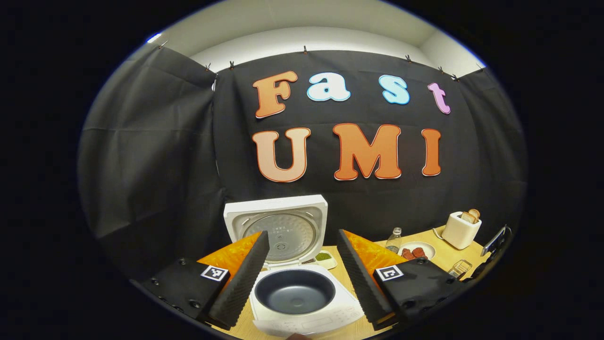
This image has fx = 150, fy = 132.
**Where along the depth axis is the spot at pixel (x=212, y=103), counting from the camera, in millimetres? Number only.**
822

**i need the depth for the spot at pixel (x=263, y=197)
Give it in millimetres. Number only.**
887

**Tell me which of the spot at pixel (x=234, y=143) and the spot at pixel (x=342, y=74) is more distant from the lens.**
spot at pixel (x=234, y=143)

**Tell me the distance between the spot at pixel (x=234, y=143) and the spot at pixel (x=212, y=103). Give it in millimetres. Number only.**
410

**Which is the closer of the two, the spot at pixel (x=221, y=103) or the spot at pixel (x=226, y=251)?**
spot at pixel (x=226, y=251)

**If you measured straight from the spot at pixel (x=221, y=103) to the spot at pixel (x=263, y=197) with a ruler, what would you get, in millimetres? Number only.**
781

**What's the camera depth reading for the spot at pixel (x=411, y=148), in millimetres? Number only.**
612

